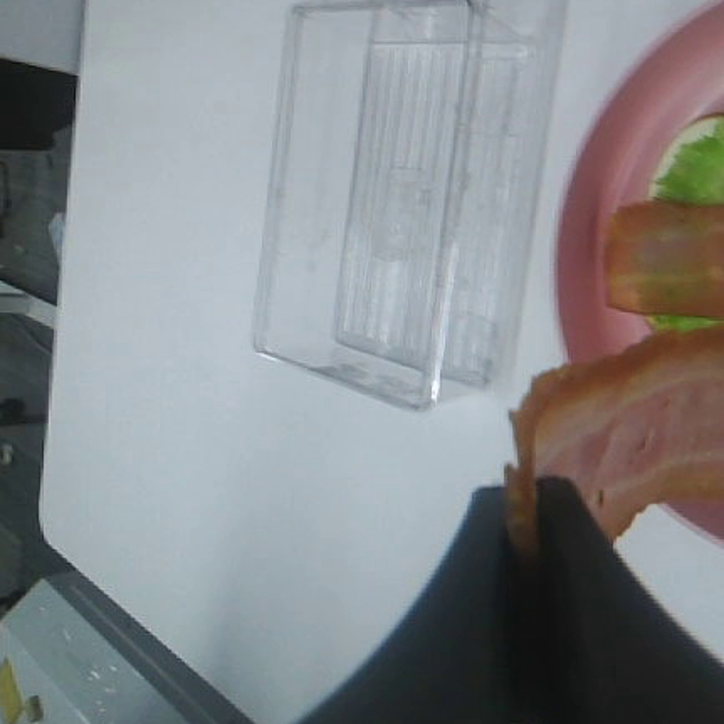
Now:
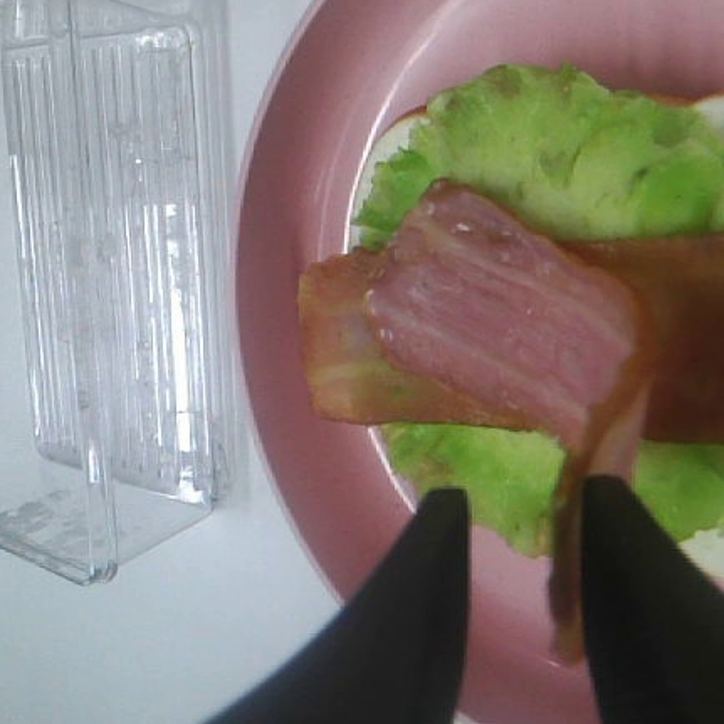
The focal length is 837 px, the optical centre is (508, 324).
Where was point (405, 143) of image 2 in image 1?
[709, 133]
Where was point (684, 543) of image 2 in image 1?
out of view
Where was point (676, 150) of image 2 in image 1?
out of view
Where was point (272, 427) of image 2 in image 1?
[567, 316]
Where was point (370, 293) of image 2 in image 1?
[664, 227]
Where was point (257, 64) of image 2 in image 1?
[581, 76]
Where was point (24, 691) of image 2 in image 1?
[278, 523]
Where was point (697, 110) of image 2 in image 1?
out of view
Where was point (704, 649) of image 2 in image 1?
on the gripper
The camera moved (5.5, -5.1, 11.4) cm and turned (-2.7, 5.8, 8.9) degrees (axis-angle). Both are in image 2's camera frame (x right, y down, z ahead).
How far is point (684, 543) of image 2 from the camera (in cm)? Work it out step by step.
Match in image 1: out of view, so can't triangulate
Estimated depth ≈ 18.3 cm
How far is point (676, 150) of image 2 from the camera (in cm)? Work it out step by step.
Match in image 1: out of view, so can't triangulate
Estimated depth ≈ 16.7 cm
